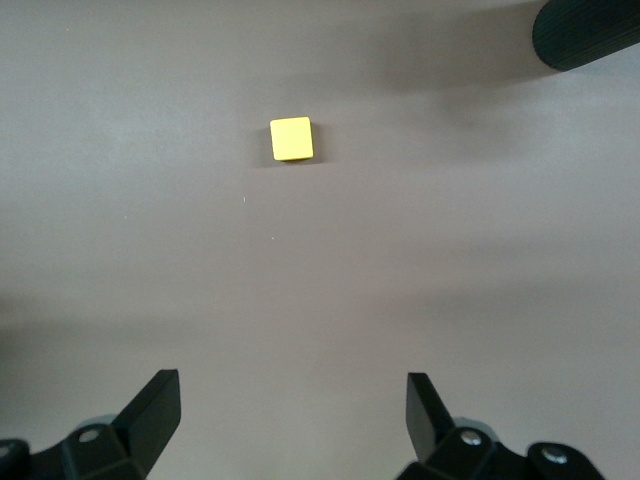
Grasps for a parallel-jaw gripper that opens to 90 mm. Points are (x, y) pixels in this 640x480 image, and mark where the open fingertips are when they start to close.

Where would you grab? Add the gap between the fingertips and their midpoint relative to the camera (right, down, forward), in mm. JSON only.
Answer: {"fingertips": [[267, 143], [319, 137]], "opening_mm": 69, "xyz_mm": [-38, -135, 516]}

